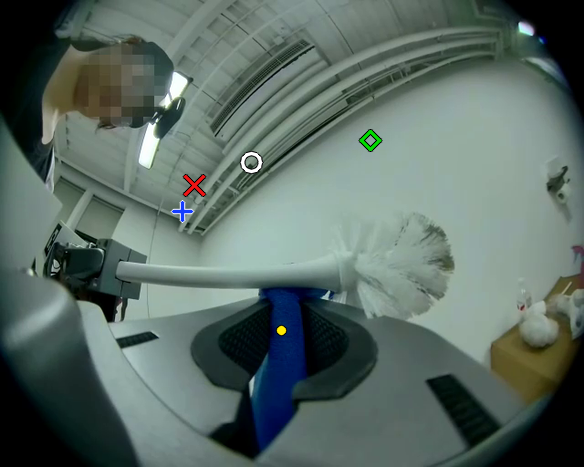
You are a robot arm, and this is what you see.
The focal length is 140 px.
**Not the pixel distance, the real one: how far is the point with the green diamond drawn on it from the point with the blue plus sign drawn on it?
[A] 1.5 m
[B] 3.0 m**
B

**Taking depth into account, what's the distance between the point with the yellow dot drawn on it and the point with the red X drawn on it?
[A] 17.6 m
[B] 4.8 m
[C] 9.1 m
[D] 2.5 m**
D

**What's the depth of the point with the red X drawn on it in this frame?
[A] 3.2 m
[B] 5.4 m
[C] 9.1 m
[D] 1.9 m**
D

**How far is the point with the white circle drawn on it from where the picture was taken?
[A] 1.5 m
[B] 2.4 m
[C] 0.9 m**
A

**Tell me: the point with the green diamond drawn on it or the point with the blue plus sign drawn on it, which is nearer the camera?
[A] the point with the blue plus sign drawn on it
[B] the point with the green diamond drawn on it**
B

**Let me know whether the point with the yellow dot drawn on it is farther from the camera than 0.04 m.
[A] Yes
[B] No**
A

